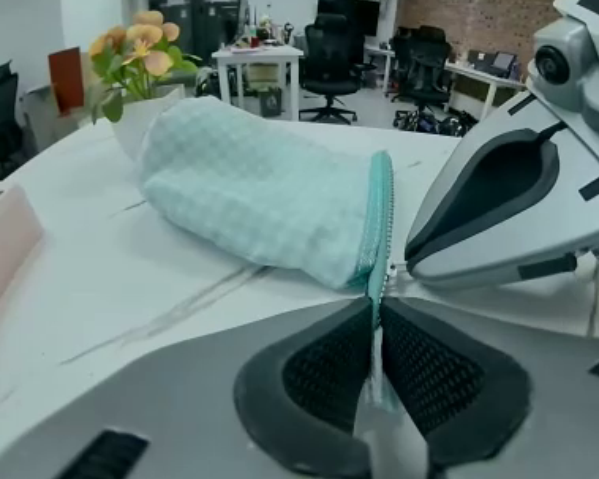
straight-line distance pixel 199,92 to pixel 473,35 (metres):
3.485
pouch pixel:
263,193
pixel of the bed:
No bed visible
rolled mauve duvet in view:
No
